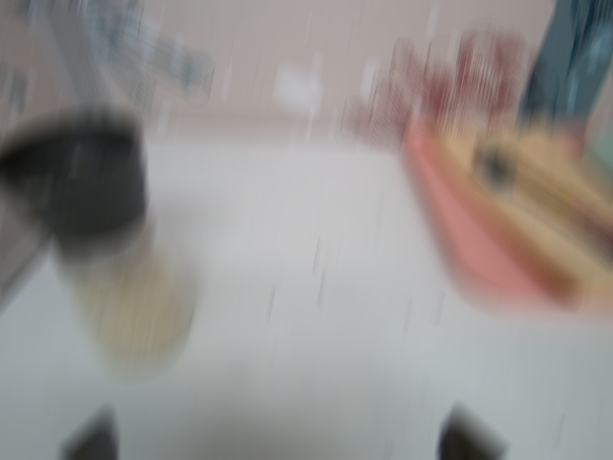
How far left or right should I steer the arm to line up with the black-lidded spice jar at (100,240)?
From here, 8.1 centimeters to the left.

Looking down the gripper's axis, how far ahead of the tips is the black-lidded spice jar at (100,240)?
Roughly 7.6 centimeters ahead of the tips.

